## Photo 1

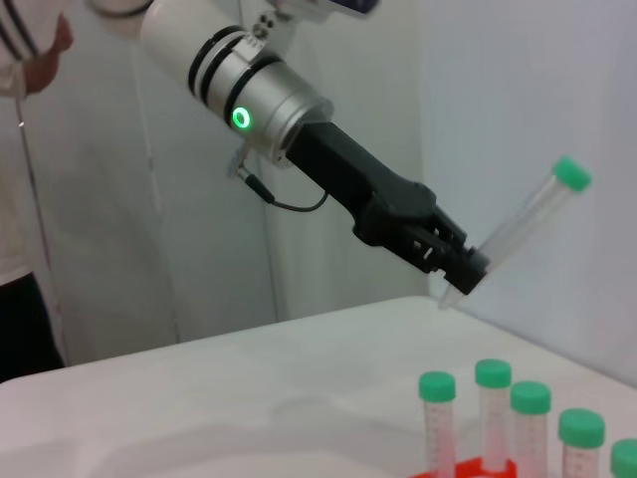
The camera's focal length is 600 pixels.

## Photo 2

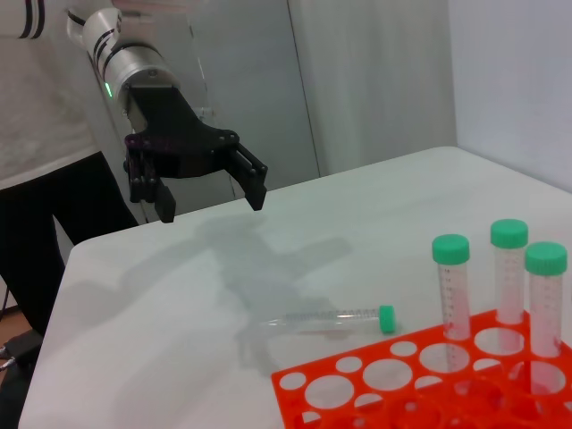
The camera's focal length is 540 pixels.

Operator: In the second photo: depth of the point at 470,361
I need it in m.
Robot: roughly 0.33 m
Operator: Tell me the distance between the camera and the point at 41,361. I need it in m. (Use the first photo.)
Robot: roughly 1.06 m
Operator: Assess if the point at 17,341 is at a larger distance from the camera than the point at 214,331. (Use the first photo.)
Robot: no
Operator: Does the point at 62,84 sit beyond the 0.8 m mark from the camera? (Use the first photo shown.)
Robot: yes
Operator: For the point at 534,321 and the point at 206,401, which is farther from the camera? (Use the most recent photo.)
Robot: the point at 206,401
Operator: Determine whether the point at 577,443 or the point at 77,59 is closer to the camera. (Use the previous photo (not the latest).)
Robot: the point at 577,443
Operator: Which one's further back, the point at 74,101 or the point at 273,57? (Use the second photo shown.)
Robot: the point at 273,57
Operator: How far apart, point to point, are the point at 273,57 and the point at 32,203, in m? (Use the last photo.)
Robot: roughly 0.97 m
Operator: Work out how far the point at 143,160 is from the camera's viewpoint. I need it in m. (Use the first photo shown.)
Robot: roughly 1.74 m
